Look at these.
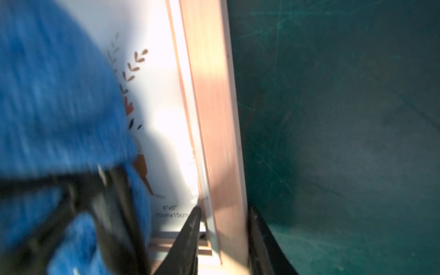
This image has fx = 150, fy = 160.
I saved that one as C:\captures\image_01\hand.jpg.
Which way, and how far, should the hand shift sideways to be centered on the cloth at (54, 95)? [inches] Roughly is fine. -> 2 to the left
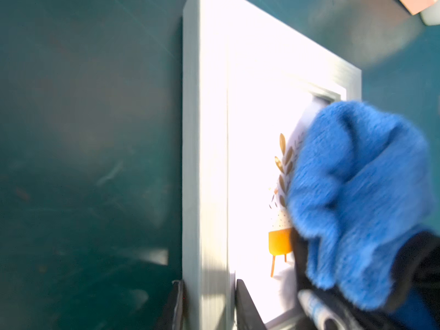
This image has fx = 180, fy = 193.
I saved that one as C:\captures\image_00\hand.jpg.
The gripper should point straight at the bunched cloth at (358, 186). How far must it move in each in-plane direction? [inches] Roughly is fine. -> 3 to the right and 2 up
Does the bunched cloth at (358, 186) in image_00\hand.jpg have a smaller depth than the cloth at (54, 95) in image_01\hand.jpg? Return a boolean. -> False
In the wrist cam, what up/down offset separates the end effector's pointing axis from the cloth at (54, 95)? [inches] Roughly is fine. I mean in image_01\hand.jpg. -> 3 up
